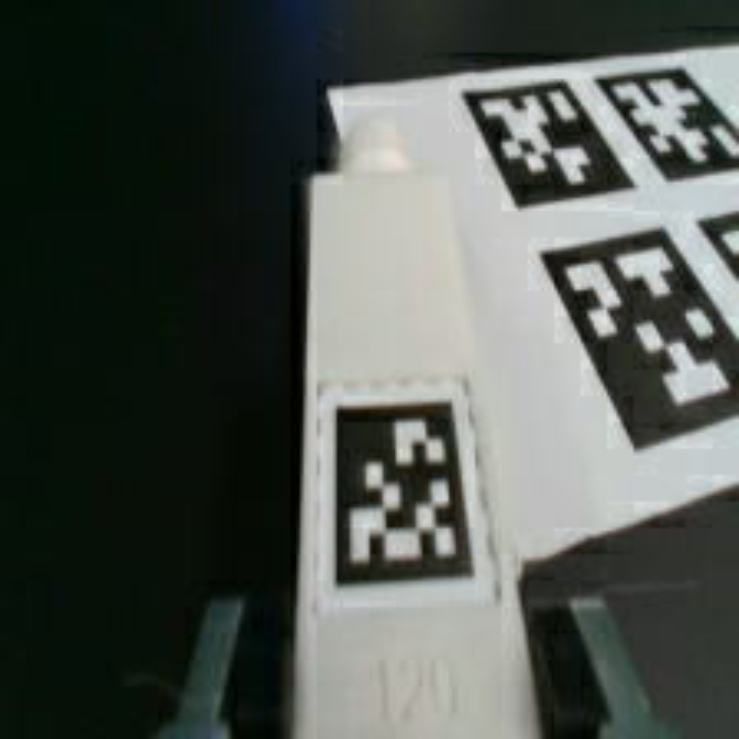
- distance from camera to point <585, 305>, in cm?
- 15.1 cm
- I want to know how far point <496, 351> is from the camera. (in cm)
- 14.0 cm
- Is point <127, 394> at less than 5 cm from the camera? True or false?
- false
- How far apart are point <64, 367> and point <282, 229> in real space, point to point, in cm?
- 6.1 cm
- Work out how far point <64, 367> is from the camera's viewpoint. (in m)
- 0.126 m
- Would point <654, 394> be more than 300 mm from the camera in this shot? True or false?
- false
